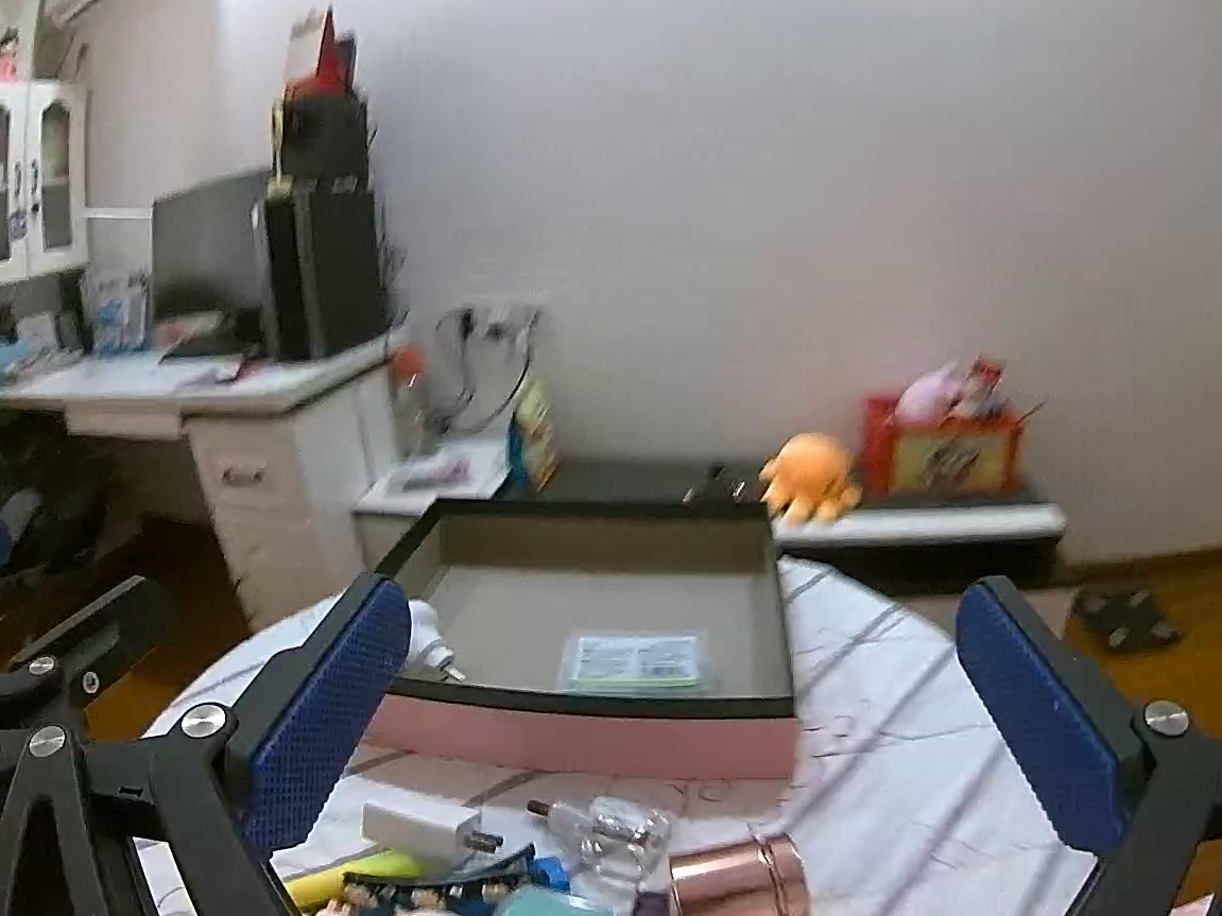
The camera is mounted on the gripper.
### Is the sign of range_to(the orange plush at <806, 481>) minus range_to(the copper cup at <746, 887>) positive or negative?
Positive.

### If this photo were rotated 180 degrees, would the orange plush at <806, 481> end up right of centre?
No.

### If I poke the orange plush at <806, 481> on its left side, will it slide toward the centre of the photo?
No.

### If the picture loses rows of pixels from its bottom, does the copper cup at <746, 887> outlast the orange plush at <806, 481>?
No.

